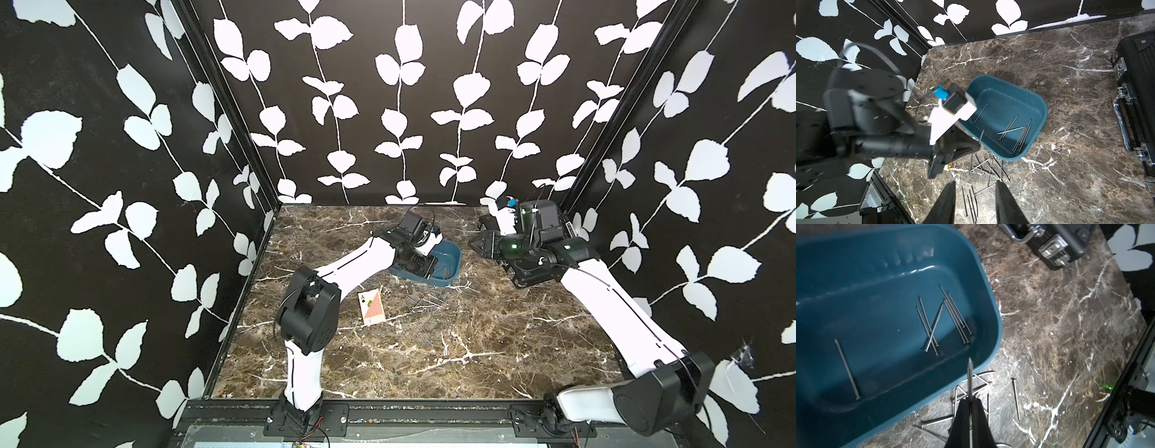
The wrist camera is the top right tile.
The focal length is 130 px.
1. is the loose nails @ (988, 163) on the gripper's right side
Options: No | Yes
Yes
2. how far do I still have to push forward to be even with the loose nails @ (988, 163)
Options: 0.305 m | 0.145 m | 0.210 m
0.210 m
